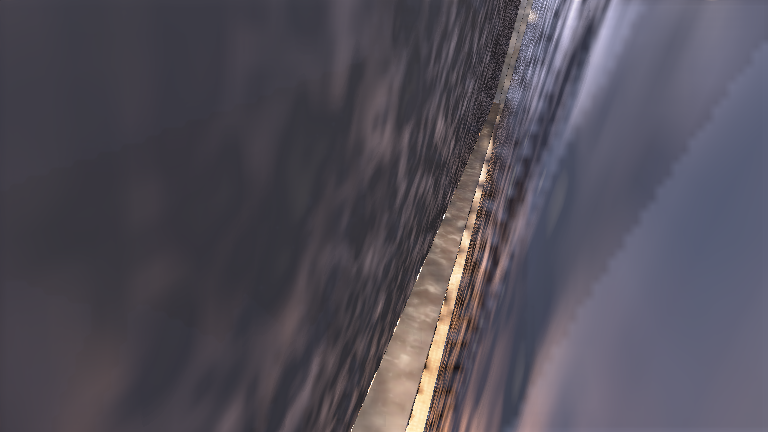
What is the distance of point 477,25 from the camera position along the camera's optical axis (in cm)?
74.8

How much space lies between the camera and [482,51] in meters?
1.02

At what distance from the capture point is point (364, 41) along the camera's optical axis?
0.22 m

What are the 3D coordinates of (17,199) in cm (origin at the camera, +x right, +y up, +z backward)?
(-6.3, 0.3, -7.5)

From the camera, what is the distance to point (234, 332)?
17.0cm

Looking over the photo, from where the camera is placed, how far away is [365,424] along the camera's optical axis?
0.60 meters

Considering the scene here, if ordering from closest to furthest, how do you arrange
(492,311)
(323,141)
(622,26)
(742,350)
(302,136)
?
(742,350) < (622,26) < (302,136) < (323,141) < (492,311)

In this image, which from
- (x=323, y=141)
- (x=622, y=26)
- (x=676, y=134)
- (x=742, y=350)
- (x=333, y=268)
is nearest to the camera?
(x=742, y=350)

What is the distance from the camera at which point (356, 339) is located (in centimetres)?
43.8

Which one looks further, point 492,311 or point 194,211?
point 492,311

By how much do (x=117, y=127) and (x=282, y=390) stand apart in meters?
0.20

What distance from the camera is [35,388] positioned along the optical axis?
0.09m

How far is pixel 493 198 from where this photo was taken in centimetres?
62.6

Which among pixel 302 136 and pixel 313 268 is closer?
pixel 302 136

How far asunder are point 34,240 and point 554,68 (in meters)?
0.28

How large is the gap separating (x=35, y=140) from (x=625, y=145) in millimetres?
109

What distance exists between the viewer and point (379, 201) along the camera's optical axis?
0.36 metres

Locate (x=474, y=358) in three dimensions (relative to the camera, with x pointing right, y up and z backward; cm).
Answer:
(5.4, -8.6, -26.2)

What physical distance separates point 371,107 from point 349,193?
5.4cm

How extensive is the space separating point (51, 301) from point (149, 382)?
49mm

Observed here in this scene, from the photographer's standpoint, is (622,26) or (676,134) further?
(622,26)

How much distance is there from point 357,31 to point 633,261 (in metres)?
0.18

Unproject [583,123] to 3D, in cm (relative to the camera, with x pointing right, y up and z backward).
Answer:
(6.1, 2.8, -13.4)
